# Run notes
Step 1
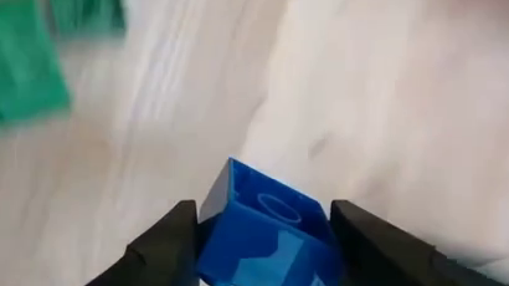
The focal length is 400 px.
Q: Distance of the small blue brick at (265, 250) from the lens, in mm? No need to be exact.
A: 90 millimeters
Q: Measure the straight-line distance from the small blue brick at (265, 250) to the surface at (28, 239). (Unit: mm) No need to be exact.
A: 161 millimeters
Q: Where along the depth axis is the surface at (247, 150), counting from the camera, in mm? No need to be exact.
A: 244 millimeters
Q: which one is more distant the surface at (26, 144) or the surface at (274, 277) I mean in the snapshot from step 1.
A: the surface at (26, 144)
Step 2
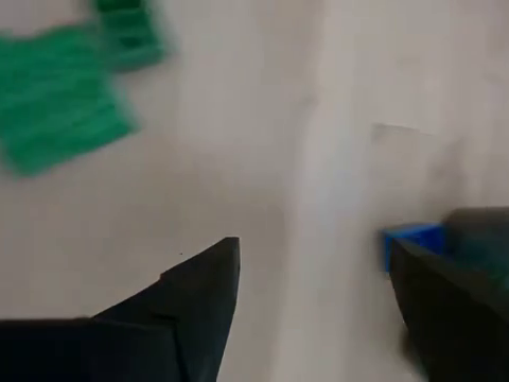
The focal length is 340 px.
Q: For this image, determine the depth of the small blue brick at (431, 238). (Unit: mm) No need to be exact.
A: 217 millimeters
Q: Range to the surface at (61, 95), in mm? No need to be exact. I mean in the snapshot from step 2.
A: 176 millimeters
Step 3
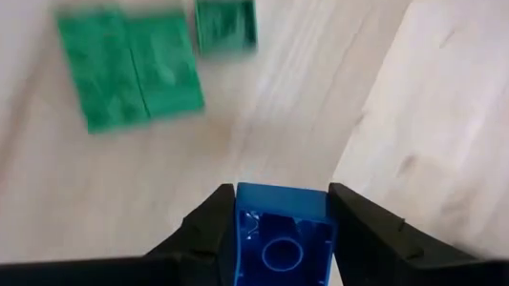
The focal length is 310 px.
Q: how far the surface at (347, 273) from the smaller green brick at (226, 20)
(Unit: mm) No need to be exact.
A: 138 millimeters
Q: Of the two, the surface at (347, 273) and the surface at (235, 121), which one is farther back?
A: the surface at (235, 121)
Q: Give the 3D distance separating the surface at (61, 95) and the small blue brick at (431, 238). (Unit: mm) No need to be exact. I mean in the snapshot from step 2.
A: 230 millimeters
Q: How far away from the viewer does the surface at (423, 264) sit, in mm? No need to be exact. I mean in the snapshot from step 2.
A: 81 millimeters
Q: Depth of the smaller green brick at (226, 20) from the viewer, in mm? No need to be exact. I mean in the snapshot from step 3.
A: 168 millimeters
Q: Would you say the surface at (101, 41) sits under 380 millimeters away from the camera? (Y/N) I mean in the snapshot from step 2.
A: Y
